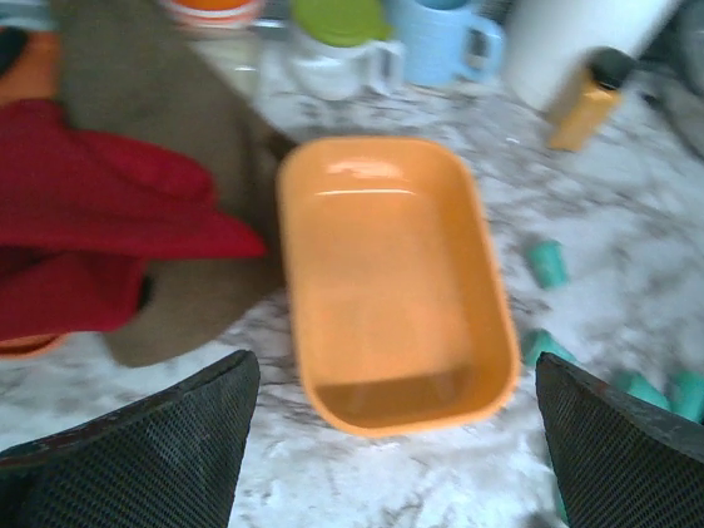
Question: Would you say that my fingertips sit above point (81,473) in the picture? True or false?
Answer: true

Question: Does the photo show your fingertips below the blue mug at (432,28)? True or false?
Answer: true

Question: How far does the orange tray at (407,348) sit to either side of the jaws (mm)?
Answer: 12 mm right

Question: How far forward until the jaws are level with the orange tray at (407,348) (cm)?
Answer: 15.5 cm

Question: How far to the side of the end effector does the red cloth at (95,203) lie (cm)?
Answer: 21.3 cm left

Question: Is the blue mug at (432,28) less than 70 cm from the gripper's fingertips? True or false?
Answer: true

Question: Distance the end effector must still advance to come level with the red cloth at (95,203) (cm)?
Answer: 19.6 cm

